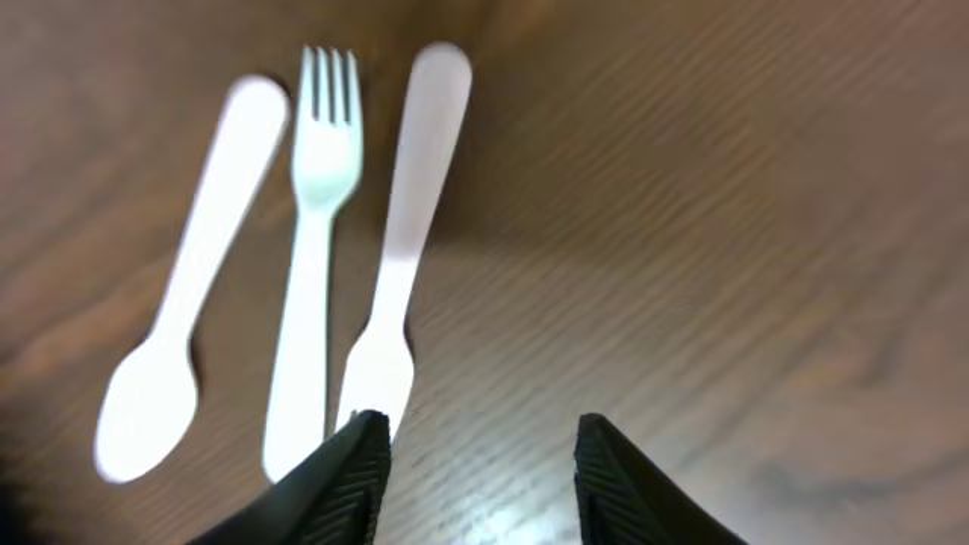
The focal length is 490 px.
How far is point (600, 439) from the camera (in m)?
0.083
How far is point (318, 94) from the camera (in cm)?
18.5
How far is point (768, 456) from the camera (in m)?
0.178
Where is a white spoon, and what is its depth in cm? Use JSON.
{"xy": [173, 341], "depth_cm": 19.1}
